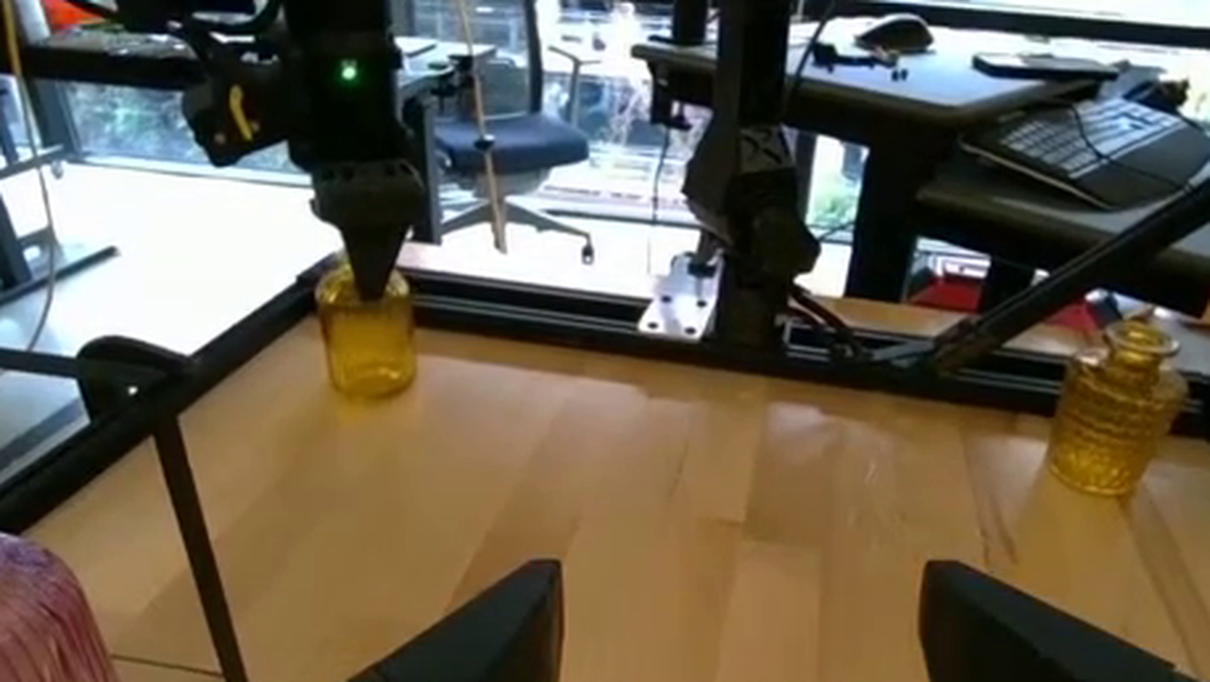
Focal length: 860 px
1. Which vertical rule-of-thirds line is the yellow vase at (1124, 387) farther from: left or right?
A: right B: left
B
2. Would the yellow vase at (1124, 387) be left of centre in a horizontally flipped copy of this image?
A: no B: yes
B
